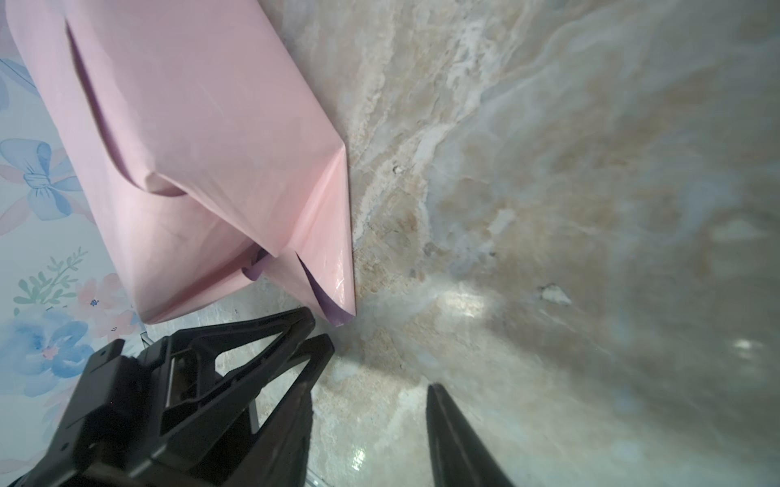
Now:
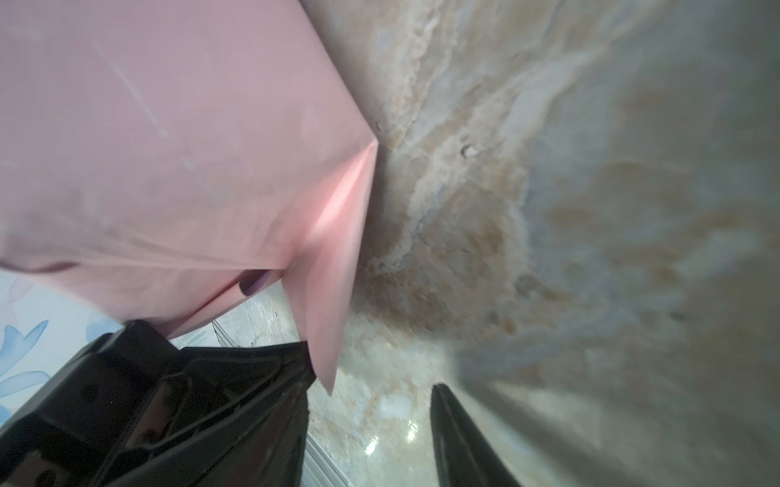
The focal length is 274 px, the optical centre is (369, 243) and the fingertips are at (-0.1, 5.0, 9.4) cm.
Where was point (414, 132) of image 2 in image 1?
[365, 156]
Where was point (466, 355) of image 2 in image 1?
[397, 304]
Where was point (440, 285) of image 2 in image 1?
[381, 257]
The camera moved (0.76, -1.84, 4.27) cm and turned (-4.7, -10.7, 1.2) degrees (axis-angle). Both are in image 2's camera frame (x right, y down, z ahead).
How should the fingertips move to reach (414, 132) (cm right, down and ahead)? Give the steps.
Match in image 1: (365, 156)
Lens distortion: small
With the camera's turn undone = (365, 156) rotated by (4.7, 10.7, -1.2) degrees = (415, 129)
Shift in y = 129 - 132 = -3 px, too small to triangulate
Estimated depth ≈ 8.1 cm
Right of the camera ≈ 1.3 cm
Down from the camera ≈ -3.1 cm
From the fingertips = (right, down, depth) - fingertips = (1.3, -3.1, 8.1) - (-0.1, 5.0, 9.4) = (1.4, -8.1, -1.3) cm
Between the fingers? no
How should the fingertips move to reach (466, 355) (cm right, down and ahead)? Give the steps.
Match in image 1: (397, 304)
Lens distortion: small
With the camera's turn undone = (397, 304) rotated by (4.7, 10.7, -1.2) degrees = (451, 281)
Shift in y = 281 - 355 = -74 px
Pixels from centre = 281 - 243 = 38 px
Depth = (focal length × move down - pixels from centre × move ahead) / shift = (274 × (-1.84) - 38 × 4.27) / (-74) = (-504.16 - 162.26) / (-74) = -666.42 / (-74) = 9.0 cm
Right of the camera ≈ 3.2 cm
Down from the camera ≈ 3.5 cm
From the fingertips = (right, down, depth) - fingertips = (3.2, 3.5, 9.0) - (-0.1, 5.0, 9.4) = (3.3, -1.5, -0.4) cm
Between the fingers? maybe
